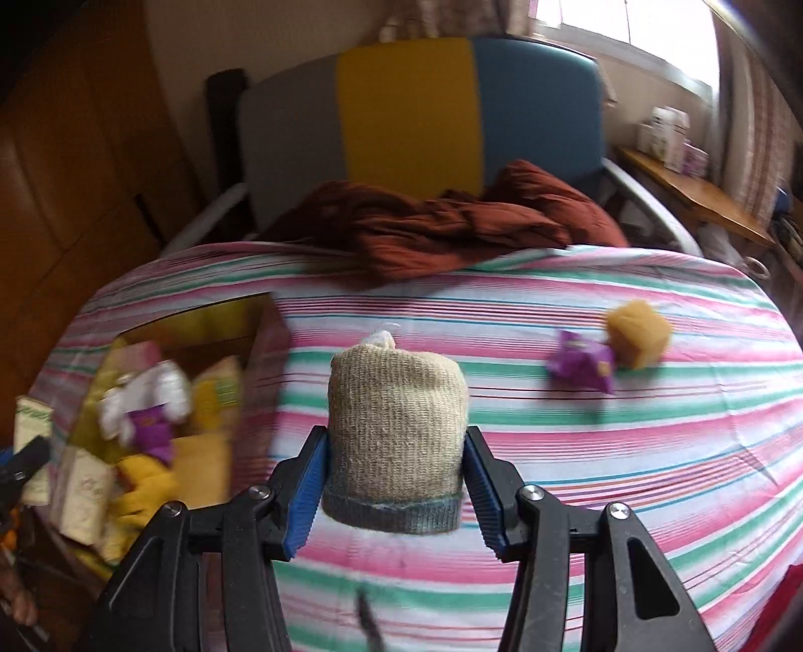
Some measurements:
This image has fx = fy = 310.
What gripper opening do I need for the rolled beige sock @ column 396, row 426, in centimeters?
Around 5.0cm.
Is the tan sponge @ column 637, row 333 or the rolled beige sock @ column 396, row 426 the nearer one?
The rolled beige sock.
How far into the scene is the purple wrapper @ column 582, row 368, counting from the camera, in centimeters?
Around 22.5cm.
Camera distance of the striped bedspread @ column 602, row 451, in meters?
Around 0.192m.
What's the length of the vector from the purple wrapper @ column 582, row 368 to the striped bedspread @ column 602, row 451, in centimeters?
Around 7.1cm.
